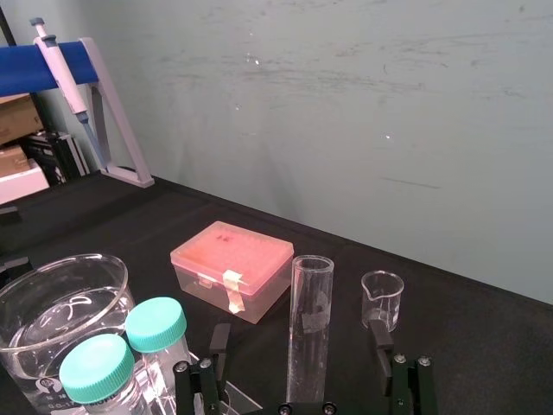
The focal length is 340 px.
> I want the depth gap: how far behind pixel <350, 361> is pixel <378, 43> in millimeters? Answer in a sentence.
That's about 295 mm.
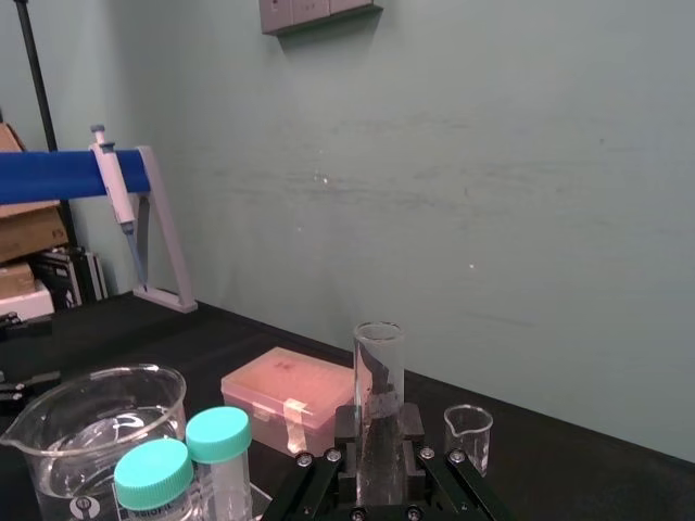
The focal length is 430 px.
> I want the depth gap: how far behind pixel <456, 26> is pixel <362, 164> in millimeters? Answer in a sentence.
That's about 167 mm.
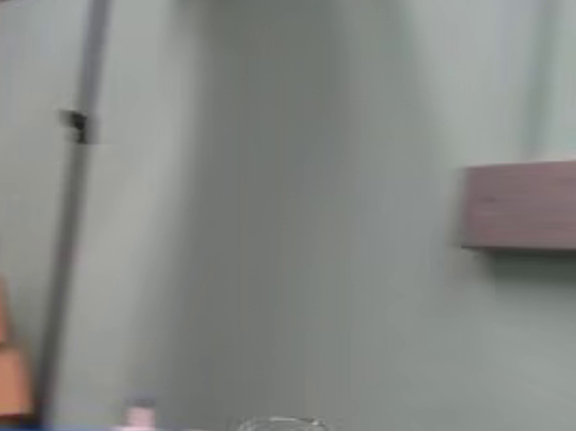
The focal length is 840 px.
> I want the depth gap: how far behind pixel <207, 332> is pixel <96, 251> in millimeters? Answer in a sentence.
That's about 392 mm.
